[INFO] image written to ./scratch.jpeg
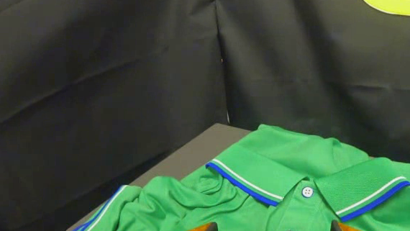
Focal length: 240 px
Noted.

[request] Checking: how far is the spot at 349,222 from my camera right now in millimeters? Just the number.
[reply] 134
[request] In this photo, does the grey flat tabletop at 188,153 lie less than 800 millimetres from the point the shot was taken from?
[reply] Yep
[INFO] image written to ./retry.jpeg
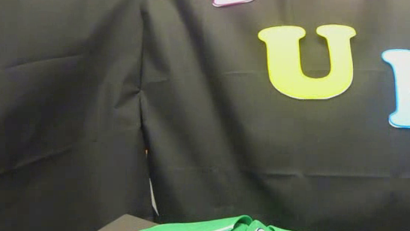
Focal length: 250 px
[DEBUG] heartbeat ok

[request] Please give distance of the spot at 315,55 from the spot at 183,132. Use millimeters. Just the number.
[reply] 577
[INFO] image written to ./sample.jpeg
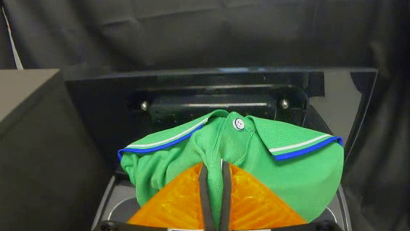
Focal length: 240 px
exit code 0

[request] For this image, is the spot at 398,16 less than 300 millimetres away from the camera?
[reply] Nope
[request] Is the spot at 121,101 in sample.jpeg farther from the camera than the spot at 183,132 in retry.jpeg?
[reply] Nope
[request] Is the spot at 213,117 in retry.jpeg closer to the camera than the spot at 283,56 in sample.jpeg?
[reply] Nope
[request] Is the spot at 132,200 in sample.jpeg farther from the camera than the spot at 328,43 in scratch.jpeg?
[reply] Nope
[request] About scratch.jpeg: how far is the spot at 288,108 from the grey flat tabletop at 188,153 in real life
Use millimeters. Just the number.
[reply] 623
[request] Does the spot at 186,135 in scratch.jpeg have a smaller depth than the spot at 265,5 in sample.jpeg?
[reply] Nope
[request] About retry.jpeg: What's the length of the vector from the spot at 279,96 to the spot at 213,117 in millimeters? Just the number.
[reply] 254
